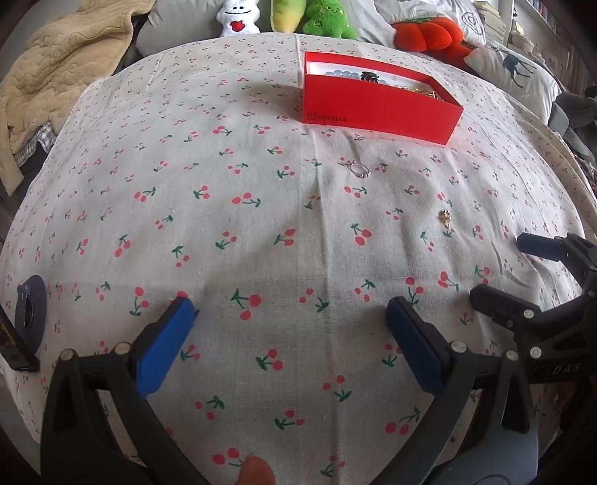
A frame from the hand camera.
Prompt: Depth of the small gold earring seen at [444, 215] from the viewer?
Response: ~14.5 cm

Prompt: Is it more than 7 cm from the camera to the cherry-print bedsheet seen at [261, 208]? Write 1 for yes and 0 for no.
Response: 1

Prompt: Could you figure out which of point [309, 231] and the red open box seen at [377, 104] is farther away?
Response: the red open box seen at [377, 104]

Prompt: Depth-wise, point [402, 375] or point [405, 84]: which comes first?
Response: point [402, 375]

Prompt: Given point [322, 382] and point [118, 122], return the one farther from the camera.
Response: point [118, 122]

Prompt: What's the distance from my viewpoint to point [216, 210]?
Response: ~14.2 cm

